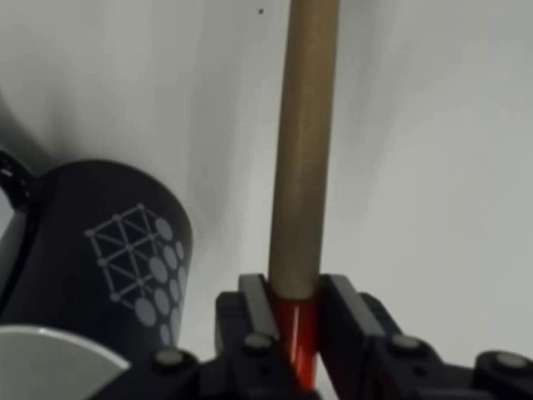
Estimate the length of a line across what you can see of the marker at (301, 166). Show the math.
True span ≈ 1.3 cm
Edges: (275, 165), (327, 168)
Apparent span = sqrt((327 - 275)^2 + (168 - 165)^2) = 52 px
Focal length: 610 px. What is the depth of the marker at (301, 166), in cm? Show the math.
Depth = focal length * true span / apparent span = 610 * 1.3 / 52 = 15.2 cm
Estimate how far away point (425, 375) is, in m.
0.116
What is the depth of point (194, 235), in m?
0.280
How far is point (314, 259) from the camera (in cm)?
15.5
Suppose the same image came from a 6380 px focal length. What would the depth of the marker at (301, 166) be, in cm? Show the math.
Depth = focal length * true span / apparent span = 6380 * 1.3 / 52 = 159.5 cm
